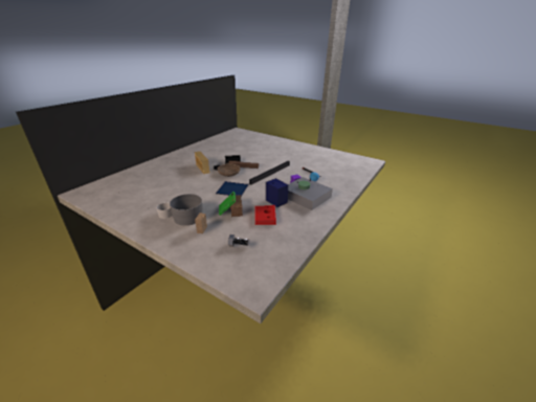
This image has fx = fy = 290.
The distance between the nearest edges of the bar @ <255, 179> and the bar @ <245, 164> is 0.07 metres.
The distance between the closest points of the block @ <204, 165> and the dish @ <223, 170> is 0.04 metres.
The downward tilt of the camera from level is 31 degrees.
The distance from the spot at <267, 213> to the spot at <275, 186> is 0.09 metres.
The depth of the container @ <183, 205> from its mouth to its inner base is 0.06 metres.
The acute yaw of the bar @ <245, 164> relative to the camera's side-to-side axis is 8 degrees.
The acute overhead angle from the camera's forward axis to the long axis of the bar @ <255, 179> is 40 degrees.
